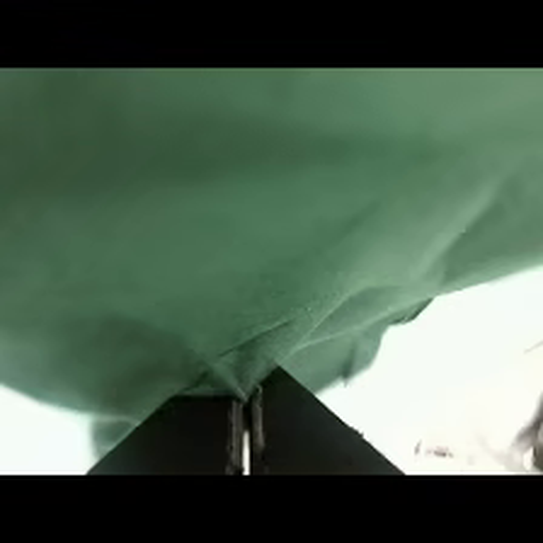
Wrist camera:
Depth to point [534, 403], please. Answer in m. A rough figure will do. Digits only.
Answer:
0.58
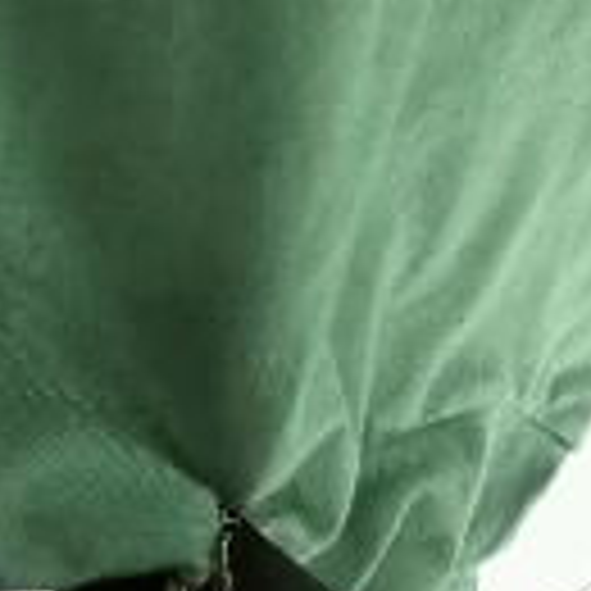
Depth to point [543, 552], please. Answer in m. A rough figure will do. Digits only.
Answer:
0.42
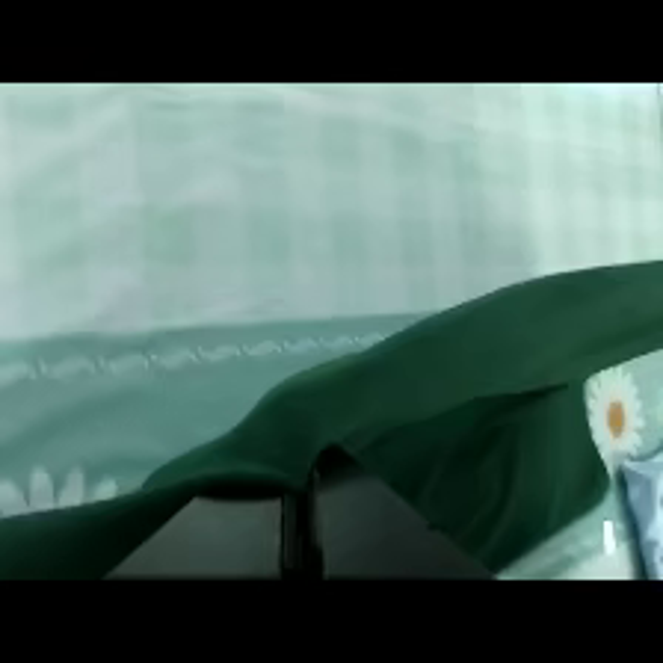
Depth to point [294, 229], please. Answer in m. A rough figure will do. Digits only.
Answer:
0.52
